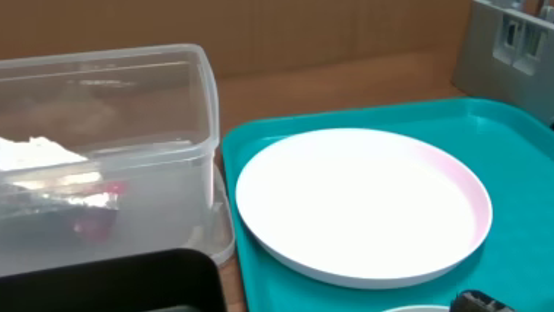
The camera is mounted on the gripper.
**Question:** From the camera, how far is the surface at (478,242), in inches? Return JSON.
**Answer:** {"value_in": 12.9}

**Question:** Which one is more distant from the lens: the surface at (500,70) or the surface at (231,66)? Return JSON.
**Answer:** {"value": "surface at (231,66)"}

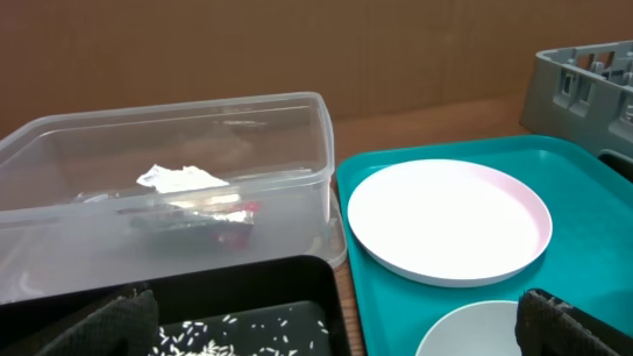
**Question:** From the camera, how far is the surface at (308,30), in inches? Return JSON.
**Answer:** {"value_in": 21.7}

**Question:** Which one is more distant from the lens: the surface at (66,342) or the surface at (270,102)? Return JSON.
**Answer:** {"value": "surface at (270,102)"}

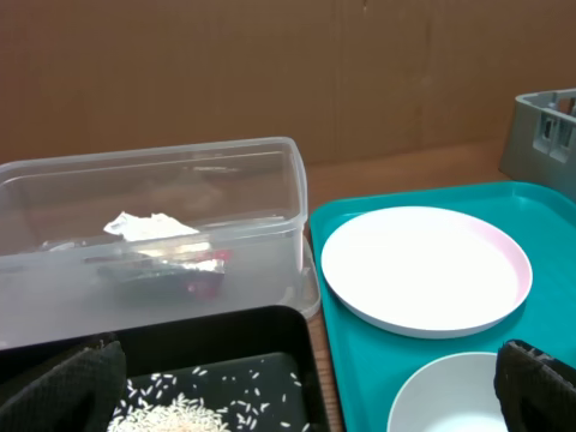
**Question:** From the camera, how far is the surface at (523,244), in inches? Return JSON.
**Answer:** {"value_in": 15.3}

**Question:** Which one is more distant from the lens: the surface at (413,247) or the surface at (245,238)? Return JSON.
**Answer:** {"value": "surface at (413,247)"}

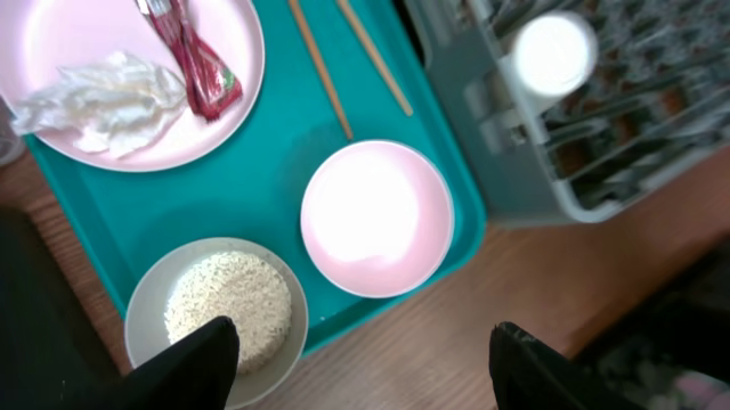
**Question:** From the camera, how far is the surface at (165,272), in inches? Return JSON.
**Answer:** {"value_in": 10.8}

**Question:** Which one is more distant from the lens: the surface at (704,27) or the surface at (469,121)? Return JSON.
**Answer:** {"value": "surface at (704,27)"}

